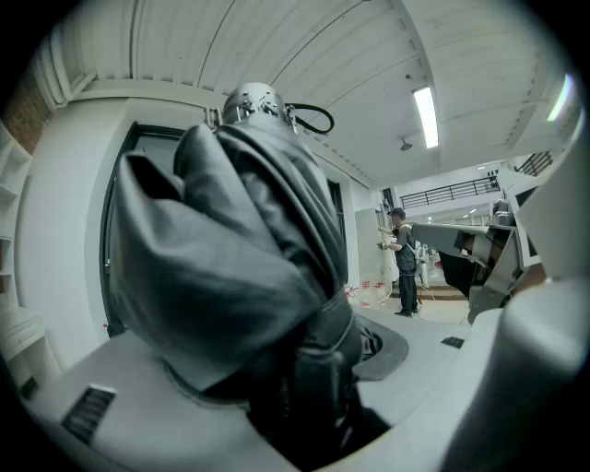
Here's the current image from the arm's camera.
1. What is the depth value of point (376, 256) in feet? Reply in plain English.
The depth is 7.6 ft.
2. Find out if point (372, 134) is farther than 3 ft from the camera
Yes.
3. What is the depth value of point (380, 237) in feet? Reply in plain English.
Its depth is about 7.7 ft.
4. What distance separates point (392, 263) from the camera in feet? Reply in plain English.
Maybe 8.9 ft.
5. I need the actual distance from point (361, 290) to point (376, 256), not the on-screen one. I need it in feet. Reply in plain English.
Somewhere around 2.3 ft.
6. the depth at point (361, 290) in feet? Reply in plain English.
Point (361, 290) sits about 7.7 ft away.
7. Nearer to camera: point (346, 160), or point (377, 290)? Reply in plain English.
Point (377, 290) is the nearer one.
